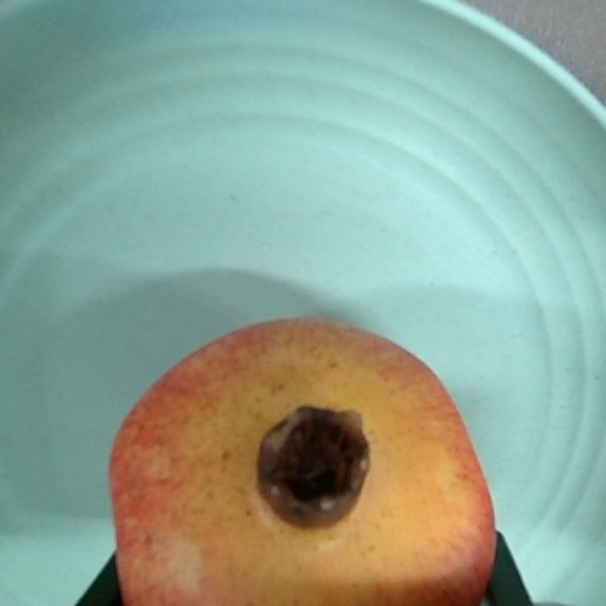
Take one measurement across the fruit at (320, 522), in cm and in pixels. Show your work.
Real size ~ 6.6 cm
Edge pixels: (117, 545), (492, 503)
Apparent size = sqrt((492 - 117)**2 + (545 - 503)**2) = 377 px
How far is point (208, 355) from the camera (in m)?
0.12
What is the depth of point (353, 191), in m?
0.16
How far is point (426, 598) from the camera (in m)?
0.11
